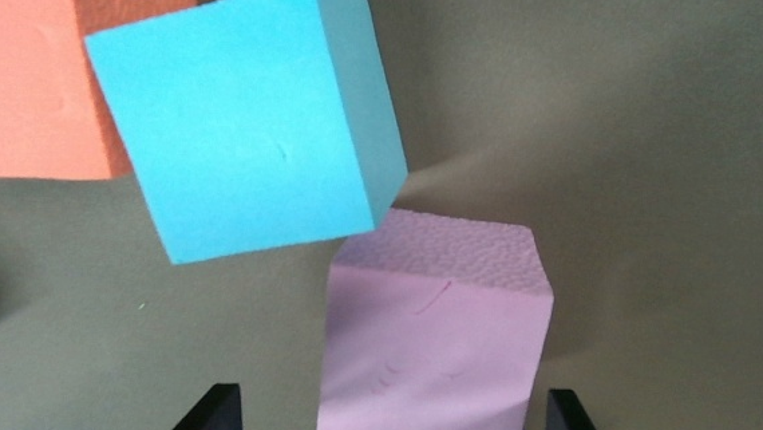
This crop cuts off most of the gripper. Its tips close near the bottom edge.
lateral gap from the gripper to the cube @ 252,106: left: 3.2 centimetres
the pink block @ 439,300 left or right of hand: right
